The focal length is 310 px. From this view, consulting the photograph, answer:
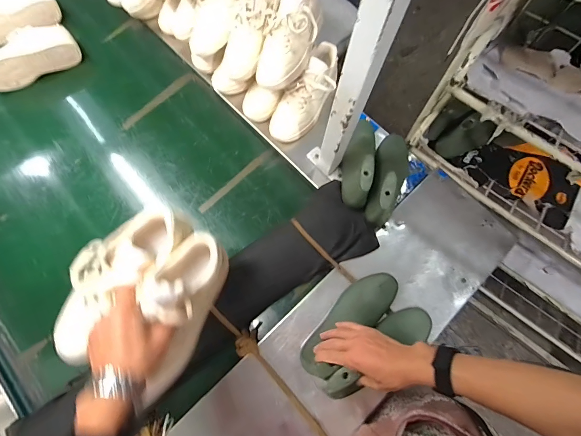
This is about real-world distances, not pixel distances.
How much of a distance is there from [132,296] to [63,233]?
51.5 centimetres

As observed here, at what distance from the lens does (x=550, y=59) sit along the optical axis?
0.67 m

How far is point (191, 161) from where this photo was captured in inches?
32.40

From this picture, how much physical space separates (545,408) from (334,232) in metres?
0.41

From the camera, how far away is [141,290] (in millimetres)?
404

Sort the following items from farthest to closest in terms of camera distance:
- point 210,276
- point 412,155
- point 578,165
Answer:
point 412,155, point 578,165, point 210,276

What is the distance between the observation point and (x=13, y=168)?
2.638 feet

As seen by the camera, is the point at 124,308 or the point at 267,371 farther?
the point at 267,371

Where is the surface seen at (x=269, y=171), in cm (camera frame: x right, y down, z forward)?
(-5.4, -12.1, 80.2)

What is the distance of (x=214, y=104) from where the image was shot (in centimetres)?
85.6

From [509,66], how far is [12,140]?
4.096ft

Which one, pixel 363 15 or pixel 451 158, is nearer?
pixel 363 15

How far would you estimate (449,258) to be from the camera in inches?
28.11

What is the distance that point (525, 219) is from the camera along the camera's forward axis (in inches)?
30.74

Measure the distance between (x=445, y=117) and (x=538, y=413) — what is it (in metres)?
0.61

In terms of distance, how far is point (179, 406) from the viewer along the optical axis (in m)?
0.66

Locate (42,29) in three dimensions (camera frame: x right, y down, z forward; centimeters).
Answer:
(-70.0, -53.4, 84.0)

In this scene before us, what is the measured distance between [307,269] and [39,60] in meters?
0.93

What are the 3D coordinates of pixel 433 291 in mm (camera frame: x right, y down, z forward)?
(309, 157, 696)

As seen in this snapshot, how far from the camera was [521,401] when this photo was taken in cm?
38.5

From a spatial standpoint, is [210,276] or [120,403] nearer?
[120,403]

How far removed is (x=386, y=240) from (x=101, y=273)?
22.16 inches

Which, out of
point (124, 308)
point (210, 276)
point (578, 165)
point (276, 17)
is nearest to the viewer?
point (124, 308)
